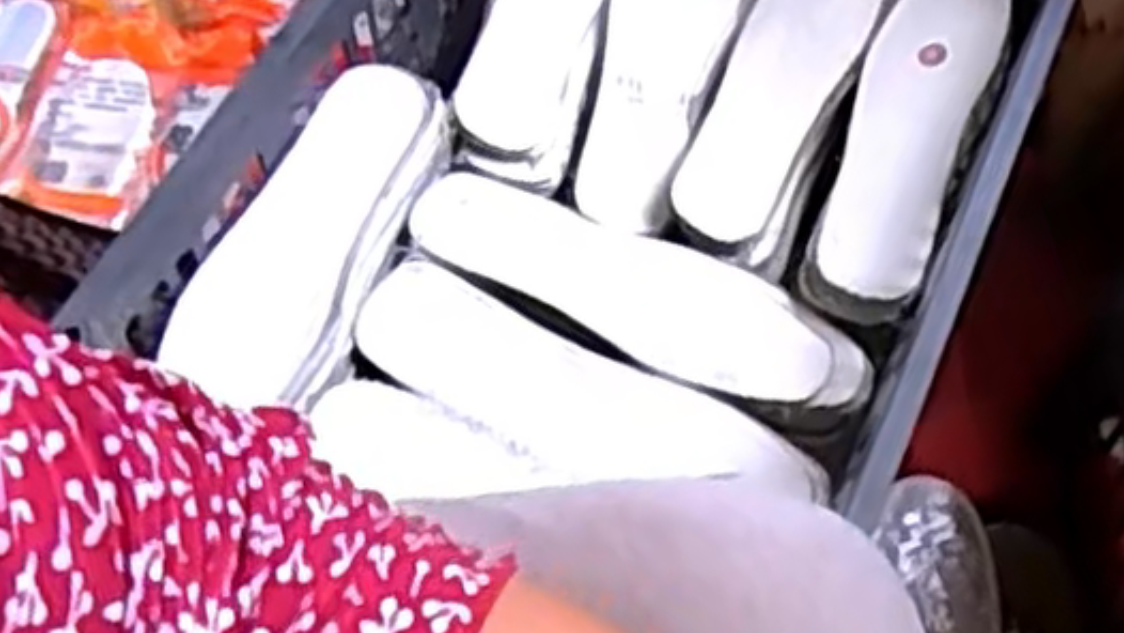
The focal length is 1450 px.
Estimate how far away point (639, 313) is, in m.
0.712
